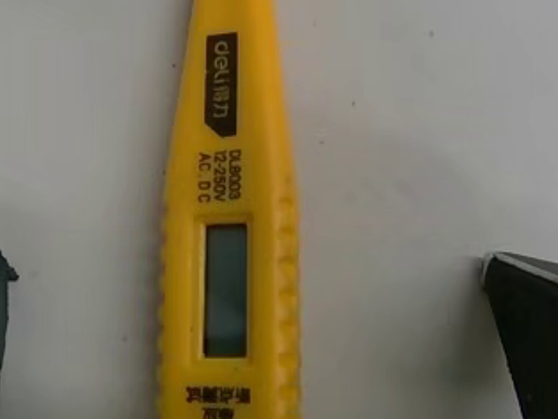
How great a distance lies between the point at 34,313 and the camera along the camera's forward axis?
9.5cm

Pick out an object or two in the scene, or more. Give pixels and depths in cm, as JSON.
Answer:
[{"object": "yellow tester pen", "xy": [226, 348], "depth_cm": 8.6}]

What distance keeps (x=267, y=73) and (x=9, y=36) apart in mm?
40

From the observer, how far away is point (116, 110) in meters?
0.10

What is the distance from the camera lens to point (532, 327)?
0.292ft

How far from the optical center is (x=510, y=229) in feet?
0.33

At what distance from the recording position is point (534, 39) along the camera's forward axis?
0.11 meters

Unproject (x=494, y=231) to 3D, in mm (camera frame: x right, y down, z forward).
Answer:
(30, 3, 100)

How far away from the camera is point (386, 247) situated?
0.10 m

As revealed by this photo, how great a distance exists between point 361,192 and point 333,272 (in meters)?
0.01

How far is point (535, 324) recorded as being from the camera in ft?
0.29

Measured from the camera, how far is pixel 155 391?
0.09 m

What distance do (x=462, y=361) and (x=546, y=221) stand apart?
23mm

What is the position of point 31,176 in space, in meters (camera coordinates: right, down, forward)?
(-0.036, -0.005, 0.099)

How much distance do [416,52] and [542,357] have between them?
0.152 ft
